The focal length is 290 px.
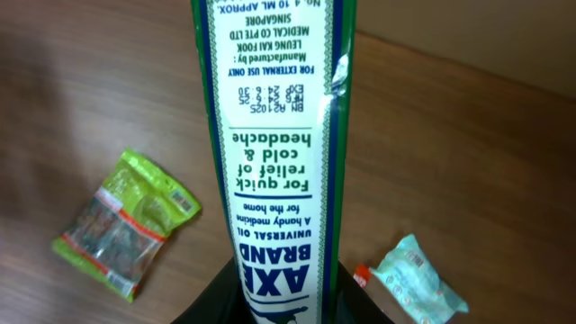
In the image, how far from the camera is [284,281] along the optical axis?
0.067 meters

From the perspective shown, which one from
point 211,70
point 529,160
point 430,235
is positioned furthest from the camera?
point 529,160

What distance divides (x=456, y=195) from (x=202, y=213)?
1.306ft

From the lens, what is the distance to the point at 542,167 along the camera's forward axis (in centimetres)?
47.9

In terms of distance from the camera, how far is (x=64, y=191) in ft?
1.409

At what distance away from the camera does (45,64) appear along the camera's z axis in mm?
467

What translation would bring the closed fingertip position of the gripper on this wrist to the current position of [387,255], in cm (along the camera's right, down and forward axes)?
(14.9, 10.2, 32.8)

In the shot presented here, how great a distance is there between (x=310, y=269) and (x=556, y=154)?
61.6 cm

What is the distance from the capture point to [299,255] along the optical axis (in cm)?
6.5

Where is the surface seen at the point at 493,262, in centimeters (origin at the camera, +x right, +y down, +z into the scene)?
(32.0, 15.5, 44.4)

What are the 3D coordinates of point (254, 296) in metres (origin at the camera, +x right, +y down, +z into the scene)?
(-0.007, 0.032, 0.068)

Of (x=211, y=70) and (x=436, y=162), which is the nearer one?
(x=211, y=70)

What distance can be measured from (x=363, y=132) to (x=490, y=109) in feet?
0.754

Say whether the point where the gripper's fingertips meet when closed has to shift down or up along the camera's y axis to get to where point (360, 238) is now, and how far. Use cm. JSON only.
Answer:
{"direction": "down", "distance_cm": 8.1}

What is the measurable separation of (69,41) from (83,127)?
15.3 centimetres

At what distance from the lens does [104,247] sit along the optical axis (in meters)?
0.393

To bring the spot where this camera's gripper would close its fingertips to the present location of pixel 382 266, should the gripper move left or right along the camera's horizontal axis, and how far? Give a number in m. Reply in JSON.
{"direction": "right", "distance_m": 0.139}

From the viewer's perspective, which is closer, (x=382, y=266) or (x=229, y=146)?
(x=229, y=146)

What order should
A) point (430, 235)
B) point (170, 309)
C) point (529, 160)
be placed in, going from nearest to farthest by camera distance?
point (170, 309), point (430, 235), point (529, 160)

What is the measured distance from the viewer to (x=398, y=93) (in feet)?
1.615

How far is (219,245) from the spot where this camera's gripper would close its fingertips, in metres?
0.357

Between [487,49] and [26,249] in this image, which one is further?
[487,49]

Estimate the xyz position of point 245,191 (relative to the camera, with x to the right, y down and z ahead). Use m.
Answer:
(-0.008, 0.006, 0.062)

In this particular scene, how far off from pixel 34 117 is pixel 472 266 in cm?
71.3

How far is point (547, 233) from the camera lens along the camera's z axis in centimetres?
45.7

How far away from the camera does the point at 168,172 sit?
44.3 cm

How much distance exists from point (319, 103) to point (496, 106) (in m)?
0.572
